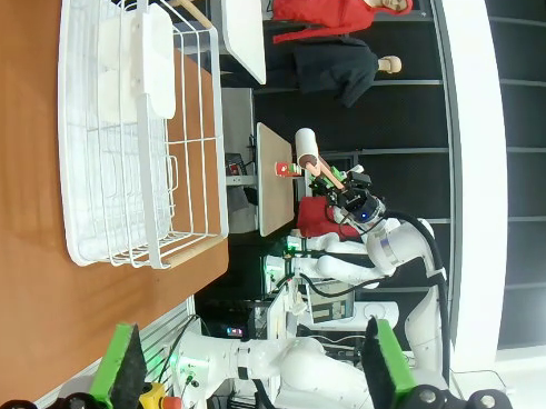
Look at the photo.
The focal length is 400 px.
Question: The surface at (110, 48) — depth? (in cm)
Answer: It's about 55.6 cm away.

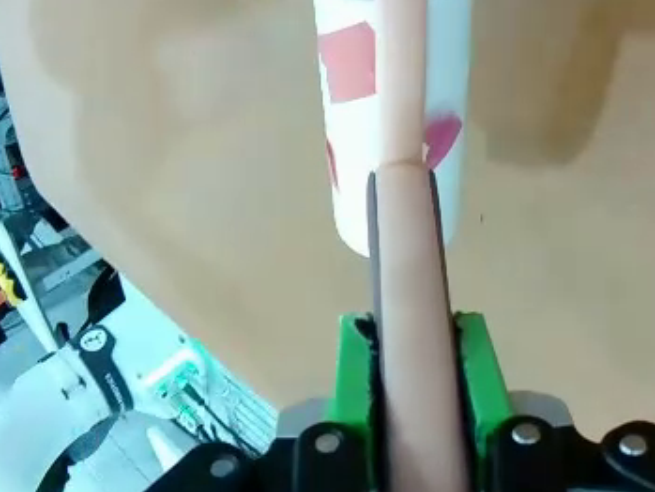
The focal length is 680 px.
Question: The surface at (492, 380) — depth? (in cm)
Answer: It's about 12.8 cm away.

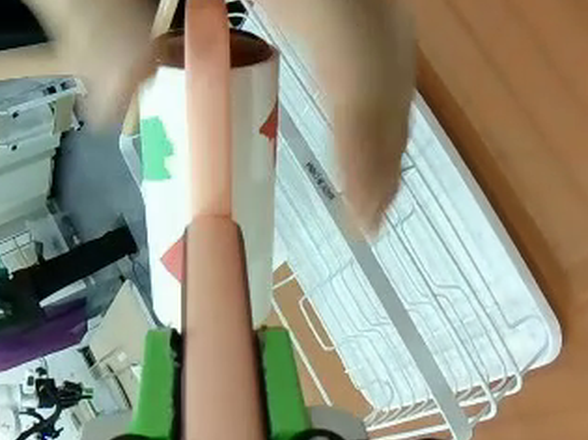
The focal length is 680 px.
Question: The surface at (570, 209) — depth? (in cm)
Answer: It's about 47.1 cm away.

